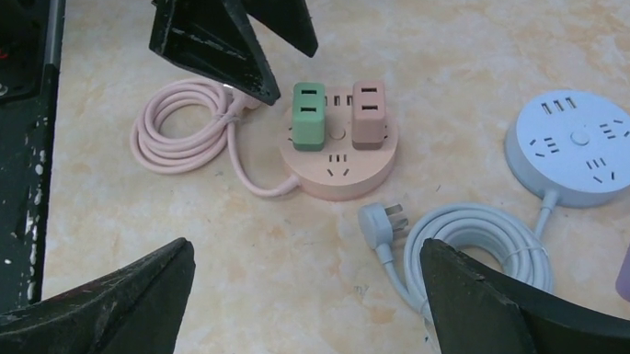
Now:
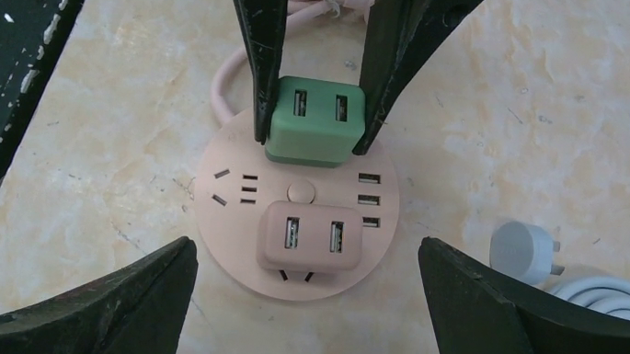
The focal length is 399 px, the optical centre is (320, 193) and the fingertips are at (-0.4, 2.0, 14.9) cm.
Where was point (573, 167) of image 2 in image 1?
[397, 151]
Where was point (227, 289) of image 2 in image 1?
[197, 350]
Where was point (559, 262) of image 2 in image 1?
[415, 214]
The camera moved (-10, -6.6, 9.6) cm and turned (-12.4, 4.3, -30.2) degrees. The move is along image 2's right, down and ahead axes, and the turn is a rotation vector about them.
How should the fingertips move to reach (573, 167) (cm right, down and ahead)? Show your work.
In image 1: (397, 151)
Lens distortion: small
Corrected for the turn = (397, 151) rotated by (12.4, -4.3, 30.2) degrees = (403, 104)
Shift in x = 403 - 573 = -170 px
Pixels from centre = 403 - 320 = 83 px
Depth = (focal length · move right - pixels from centre · move ahead) / shift = (399 · (-10) - 83 · 9.6) / (-170) = (-3990 - 796.8) / (-170) = -4786.8 / (-170) = 28.2 cm
Right of the camera ≈ 18.1 cm
Down from the camera ≈ -1.8 cm
From the fingertips = (right, down, depth) - fingertips = (18.1, -1.8, 28.2) - (-0.4, 2.0, 14.9) = (18.5, -3.8, 13.3) cm
Between the fingers? no
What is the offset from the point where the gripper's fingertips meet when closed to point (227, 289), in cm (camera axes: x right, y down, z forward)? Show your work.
In image 1: (197, 350)
Lens distortion: small
Corrected for the turn = (197, 350) rotated by (12.4, -4.3, 30.2) degrees = (130, 176)
Shift in y = 176 - 289 = -113 px
Pixels from centre = 176 - 193 = -17 px
Depth = (focal length · move down - pixels from centre · move ahead) / shift = (399 · (-6.6) - (-17) · 9.6) / (-113) = (-2633.4 - (-163.2)) / (-113) = -2470.2 / (-113) = 21.9 cm
Right of the camera = (x - centre x) · depth / focal length = (227 - 320) · 21.9 / 399 = -5.1 cm
Down from the camera = (y - centre y) · depth / focal length = (289 - 193) · 21.9 / 399 = 5.3 cm
From the fingertips = (right, down, depth) - fingertips = (-5.1, 5.3, 21.9) - (-0.4, 2.0, 14.9) = (-4.7, 3.3, 7.0) cm
Between the fingers? no
